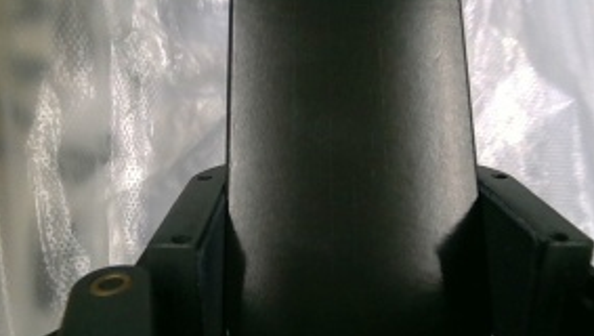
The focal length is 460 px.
Operator: What's the camera depth reading for the bar at [347, 166]? A rough figure will do.
Robot: Approx. 3 inches.
Operator: What distance separates the bar at [347, 166] from the point at [513, 148]? A rough figure will do.
Robot: Approx. 3 inches.
Operator: Can you tell how much farther the camera is from the point at [513, 148] than from the point at [324, 198]? A rough figure will do.
Robot: Approx. 2 inches.
Operator: Let me know whether the point at [574, 53] is farther from the camera than 9 inches. True or false?
Robot: False.
